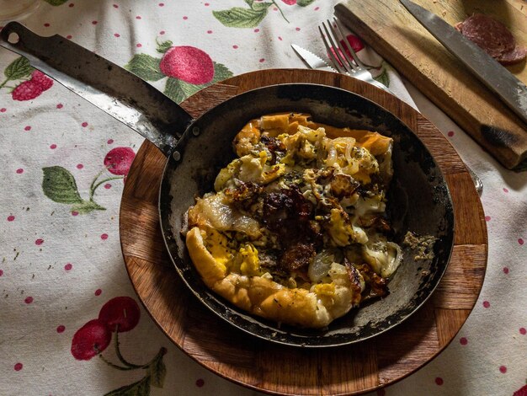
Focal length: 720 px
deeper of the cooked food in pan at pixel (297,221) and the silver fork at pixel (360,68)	the silver fork
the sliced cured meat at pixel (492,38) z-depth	0.646 m
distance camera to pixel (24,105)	0.608 m
